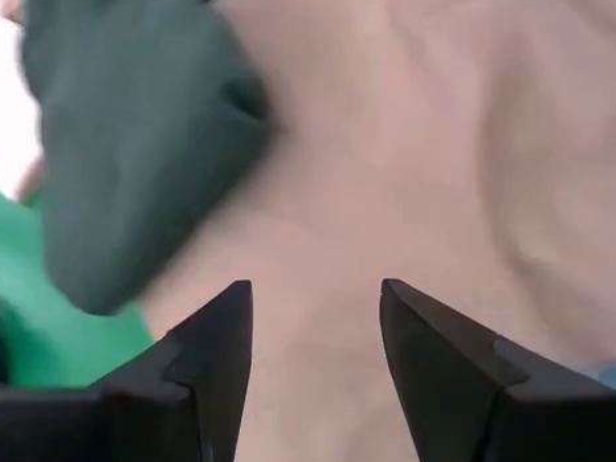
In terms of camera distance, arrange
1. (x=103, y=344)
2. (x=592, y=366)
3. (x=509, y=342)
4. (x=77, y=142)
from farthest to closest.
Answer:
(x=103, y=344) > (x=77, y=142) > (x=592, y=366) > (x=509, y=342)

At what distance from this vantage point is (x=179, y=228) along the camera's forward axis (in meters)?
0.23

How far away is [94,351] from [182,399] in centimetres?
34.9

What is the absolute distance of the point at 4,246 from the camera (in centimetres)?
41.5

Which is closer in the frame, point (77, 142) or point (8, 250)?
point (77, 142)

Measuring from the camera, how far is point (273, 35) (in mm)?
248

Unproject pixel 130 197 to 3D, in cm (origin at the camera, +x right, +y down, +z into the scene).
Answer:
(-9.4, -1.8, 22.2)

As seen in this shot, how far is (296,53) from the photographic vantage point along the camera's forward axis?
0.24m

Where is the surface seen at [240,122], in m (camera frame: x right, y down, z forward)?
(-0.034, -0.054, 0.210)

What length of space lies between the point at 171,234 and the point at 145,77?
0.09 metres

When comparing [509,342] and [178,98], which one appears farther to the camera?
[178,98]

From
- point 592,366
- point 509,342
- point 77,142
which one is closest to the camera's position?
point 509,342

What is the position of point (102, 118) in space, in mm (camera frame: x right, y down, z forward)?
(-119, -66, 242)

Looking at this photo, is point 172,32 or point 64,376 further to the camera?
point 64,376

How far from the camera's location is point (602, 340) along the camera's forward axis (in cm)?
17.9

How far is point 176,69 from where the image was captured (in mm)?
216

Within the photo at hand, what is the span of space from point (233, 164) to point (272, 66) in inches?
2.58

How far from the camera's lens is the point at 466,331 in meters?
0.08

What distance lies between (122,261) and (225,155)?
82mm

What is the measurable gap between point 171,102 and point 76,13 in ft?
0.44

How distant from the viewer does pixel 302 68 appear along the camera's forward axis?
0.24 meters

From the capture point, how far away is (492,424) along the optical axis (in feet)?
0.22

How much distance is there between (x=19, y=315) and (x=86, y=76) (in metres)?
0.26
